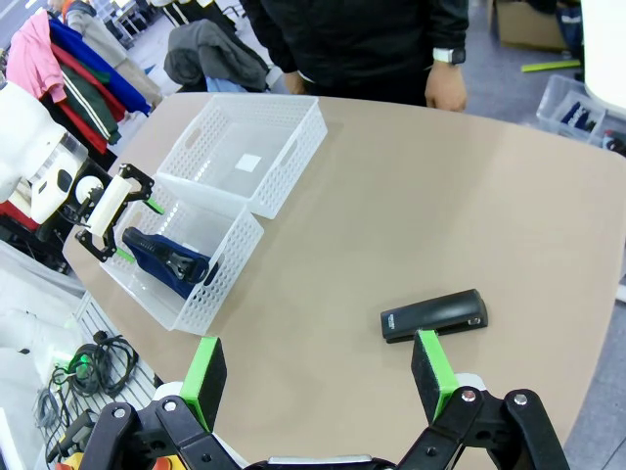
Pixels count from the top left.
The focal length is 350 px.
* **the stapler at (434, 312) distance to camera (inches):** 14
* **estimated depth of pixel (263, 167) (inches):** 25
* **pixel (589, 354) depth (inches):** 11
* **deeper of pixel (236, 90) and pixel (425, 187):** pixel (236, 90)
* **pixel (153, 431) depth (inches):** 3
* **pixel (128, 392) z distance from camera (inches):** 28
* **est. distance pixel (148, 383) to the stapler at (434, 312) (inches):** 26
